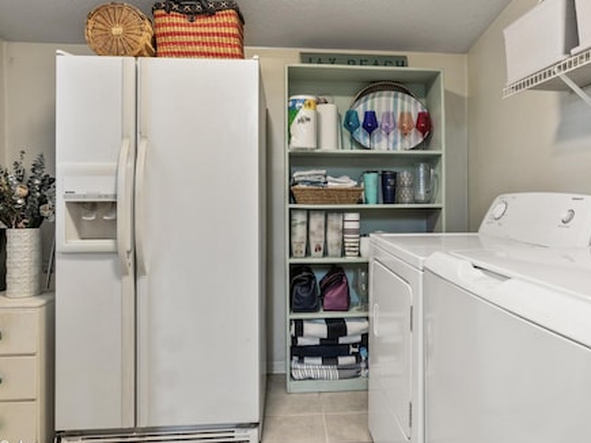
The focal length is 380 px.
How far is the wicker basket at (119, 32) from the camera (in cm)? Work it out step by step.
Edge pixels: (84, 31), (153, 31)
Real size ≈ 32.2 cm
Size in the image = 153 − 84 = 69 px
Depth = focal length × real size ÷ size in the image = 380 × 32.2 ÷ 69 = 177.3 cm
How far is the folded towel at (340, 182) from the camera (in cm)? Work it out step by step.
Edge pixels: (326, 182), (357, 181)
Real size ≈ 18.8 cm
Size in the image = √((357 − 326)² + (182 − 181)²) = 31 px
Depth = focal length × real size ÷ size in the image = 380 × 18.8 ÷ 31 = 230.5 cm
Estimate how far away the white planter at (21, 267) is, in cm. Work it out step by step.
Edge pixels: (23, 228), (23, 298)
Real size ≈ 32.2 cm
Size in the image = 298 − 228 = 70 px
Depth = focal length × real size ÷ size in the image = 380 × 32.2 ÷ 70 = 174.8 cm
